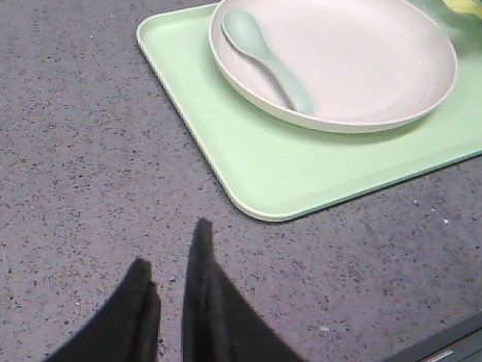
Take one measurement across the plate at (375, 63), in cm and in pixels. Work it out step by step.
Physical size ≈ 22.1 cm
Edges: (209, 33), (456, 75)
Size in the image = √((456 − 209)² + (75 − 33)²) = 251 px
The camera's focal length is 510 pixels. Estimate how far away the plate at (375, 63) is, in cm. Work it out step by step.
Distance = focal length × physical size ÷ size in the image = 510 × 22.1 ÷ 251 = 44.9 cm
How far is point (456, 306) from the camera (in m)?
0.34
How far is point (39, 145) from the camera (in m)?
0.41
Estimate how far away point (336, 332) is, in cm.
32.3
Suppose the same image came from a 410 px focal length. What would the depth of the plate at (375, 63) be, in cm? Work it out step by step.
Distance = focal length × physical size ÷ size in the image = 410 × 22.1 ÷ 251 = 36.1 cm
